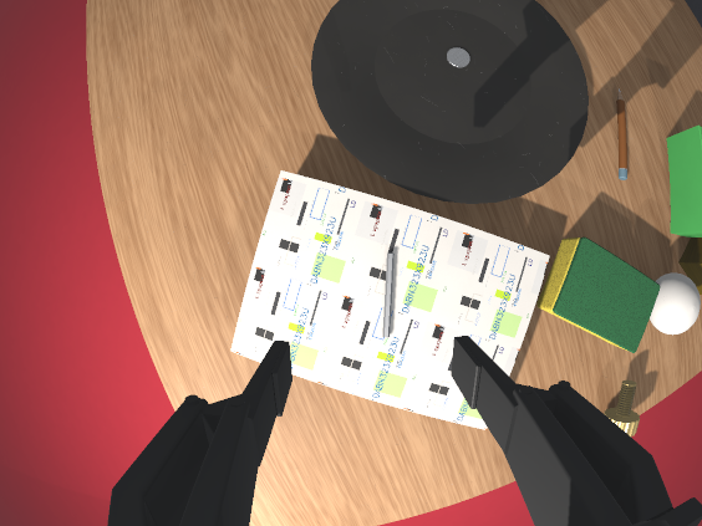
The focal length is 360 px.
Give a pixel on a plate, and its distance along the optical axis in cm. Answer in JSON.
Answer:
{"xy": [443, 106], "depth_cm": 27.1}

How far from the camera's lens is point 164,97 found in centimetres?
29.7

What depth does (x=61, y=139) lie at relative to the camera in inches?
47.78

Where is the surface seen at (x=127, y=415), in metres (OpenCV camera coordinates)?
(-0.945, 0.638, 1.202)

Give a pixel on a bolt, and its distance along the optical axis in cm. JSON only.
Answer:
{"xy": [624, 409], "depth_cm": 24.0}

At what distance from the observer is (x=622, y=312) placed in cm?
22.8

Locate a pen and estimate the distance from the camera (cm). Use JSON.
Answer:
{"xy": [621, 137], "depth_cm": 25.2}

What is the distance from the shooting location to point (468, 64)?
267 millimetres

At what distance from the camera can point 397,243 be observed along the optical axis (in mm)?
251

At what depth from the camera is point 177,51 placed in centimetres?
29.6

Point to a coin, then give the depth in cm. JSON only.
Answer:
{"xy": [458, 57], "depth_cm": 26.6}

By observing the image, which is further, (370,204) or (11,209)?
(11,209)

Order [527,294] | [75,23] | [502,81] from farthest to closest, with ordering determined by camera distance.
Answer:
[75,23]
[502,81]
[527,294]

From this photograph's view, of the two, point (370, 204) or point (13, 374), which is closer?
point (370, 204)

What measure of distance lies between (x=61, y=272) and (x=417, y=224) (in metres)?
1.650

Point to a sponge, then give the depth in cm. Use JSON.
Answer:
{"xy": [599, 294], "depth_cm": 23.0}

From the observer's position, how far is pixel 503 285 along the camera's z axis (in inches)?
9.63

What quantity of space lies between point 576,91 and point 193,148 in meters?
0.350

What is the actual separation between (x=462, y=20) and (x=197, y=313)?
363 millimetres

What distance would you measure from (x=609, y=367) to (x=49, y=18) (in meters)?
2.798

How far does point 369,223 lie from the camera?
25.3 cm

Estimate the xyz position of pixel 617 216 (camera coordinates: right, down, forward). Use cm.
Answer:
(24.4, -4.4, 26.1)

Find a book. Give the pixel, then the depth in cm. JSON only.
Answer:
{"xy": [344, 287], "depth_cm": 25.5}
